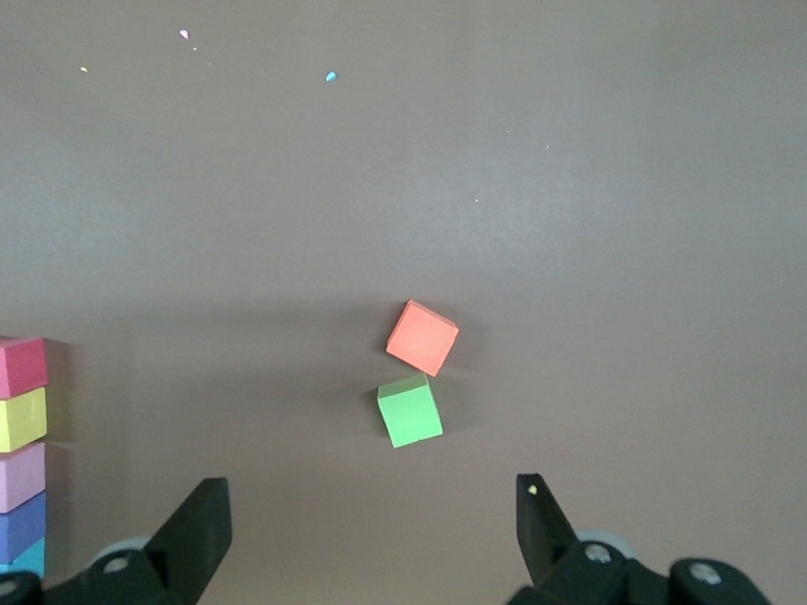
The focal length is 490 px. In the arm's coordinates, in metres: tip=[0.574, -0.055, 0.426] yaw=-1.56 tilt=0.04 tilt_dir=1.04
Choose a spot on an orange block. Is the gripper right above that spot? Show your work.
Orange block: at (421, 340)
Where the gripper would land: (405, 327)
Offset right in the image ≈ 0.017 m
Offset up in the image ≈ -0.015 m
Image right, in the arm's axes = (cos(yaw), sin(yaw)) = (cos(-1.56), sin(-1.56)) = (0.011, -1.000)
Image up, in the arm's axes = (-sin(yaw), cos(yaw)) = (1.000, 0.011)
Move = offset right · image right + offset up · image up = 0.017 · (0.011, -1.000) + (-0.015) · (1.000, 0.011) = (-0.015, -0.017) m
New position = tip + move = (0.574, -0.055) + (-0.015, -0.017) = (0.559, -0.072) m
Distance to move = √((-0.015)² + (-0.017)²) = 0.023 m
Lined up (within 0.02 m)? 0.023 ≥ 0.02, so no
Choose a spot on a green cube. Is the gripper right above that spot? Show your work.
Green cube: at (407, 403)
Where the gripper would land: (405, 327)
Offset right in the image ≈ 0.001 m
Offset up in the image ≈ -0.086 m
Image right, in the arm's axes = (cos(yaw), sin(yaw)) = (cos(-1.56), sin(-1.56)) = (0.011, -1.000)
Image up, in the arm's axes = (-sin(yaw), cos(yaw)) = (1.000, 0.011)
Move = offset right · image right + offset up · image up = 0.001 · (0.011, -1.000) + (-0.086) · (1.000, 0.011) = (-0.086, -0.002) m
New position = tip + move = (0.574, -0.055) + (-0.086, -0.002) = (0.488, -0.057) m
Distance to move = √((-0.086)² + (-0.002)²) = 0.086 m
Lined up (within 0.02 m)? 0.086 ≥ 0.02, so no
